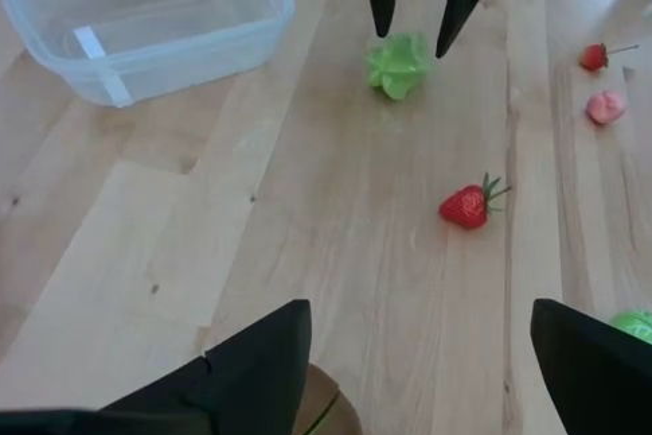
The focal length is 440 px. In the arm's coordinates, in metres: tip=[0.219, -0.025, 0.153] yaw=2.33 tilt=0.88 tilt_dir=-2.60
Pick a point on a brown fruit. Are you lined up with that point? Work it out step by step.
Brown fruit: at (317, 431)
Where the gripper would land if lowered straight down: (343, 404)
Error right in the image ≈ -0.013 m
Error up in the image ≈ -0.014 m
Image right, in the arm's axes = (cos(yaw), sin(yaw)) = (cos(2.33), sin(2.33)) = (-0.688, 0.725)
Image up, in the arm's axes = (-sin(yaw), cos(yaw)) = (-0.725, -0.688)
Move = error right · image right + error up · image up = -0.013 · (-0.688, 0.725) + (-0.014) · (-0.725, -0.688) = (0.019, 0.000) m
New position = tip + move = (0.219, -0.025) + (0.019, 0.000) = (0.238, -0.025) m
Length of the move = √(0.019² + 0.000²) = 0.019 m
Lined up (within 0.02 m)? 0.019 < 0.02, so yes
